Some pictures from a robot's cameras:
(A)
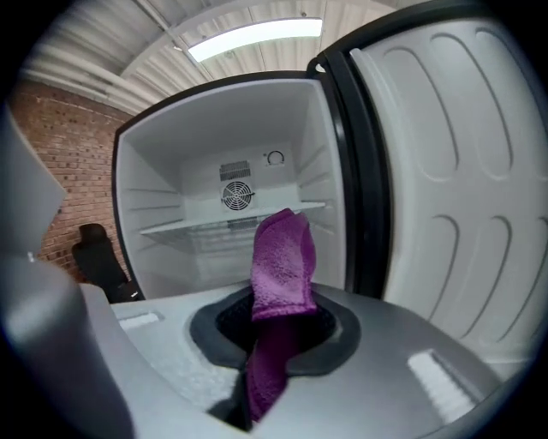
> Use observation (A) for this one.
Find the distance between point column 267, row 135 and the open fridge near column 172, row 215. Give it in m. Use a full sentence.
The segment joining point column 267, row 135 and the open fridge near column 172, row 215 has a length of 0.324 m.
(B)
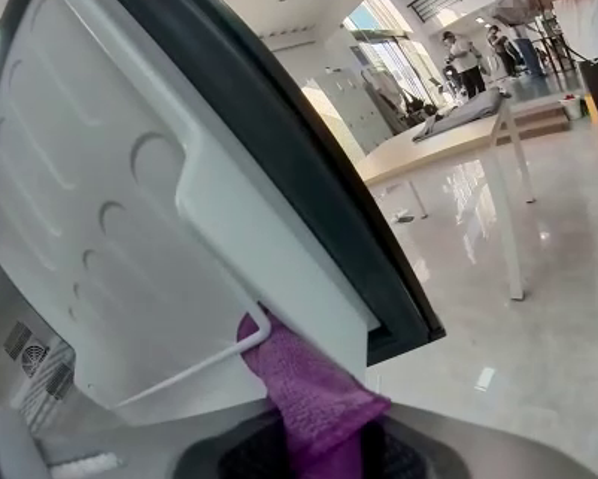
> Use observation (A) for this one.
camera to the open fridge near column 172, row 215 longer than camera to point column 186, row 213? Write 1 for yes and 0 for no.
0
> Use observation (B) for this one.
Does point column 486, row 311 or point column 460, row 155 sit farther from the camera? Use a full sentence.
Between point column 486, row 311 and point column 460, row 155, the greater distance from the camera belongs to point column 486, row 311.
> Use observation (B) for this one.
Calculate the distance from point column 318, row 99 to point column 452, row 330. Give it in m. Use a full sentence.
The distance separating point column 318, row 99 and point column 452, row 330 is roughly 3.031 m.
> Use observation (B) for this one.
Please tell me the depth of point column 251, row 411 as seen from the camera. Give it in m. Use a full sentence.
Point column 251, row 411 is at a depth of 0.072 m.
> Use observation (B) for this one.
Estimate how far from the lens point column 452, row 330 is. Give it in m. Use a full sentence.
The distance from the camera to point column 452, row 330 is 0.912 m.
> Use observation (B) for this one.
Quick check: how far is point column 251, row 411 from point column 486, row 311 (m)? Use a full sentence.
The distance from point column 251, row 411 to point column 486, row 311 is 1.263 m.
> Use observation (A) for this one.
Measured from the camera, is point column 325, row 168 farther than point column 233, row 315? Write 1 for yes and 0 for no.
1
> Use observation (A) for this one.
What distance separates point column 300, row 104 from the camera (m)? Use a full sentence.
The z-distance from the camera to point column 300, row 104 is 0.174 m.
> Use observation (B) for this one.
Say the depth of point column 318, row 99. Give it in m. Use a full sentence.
The z-distance from the camera to point column 318, row 99 is 2.838 m.
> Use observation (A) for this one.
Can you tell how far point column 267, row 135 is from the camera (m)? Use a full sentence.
Seen from the camera, point column 267, row 135 lies at a depth of 0.287 m.
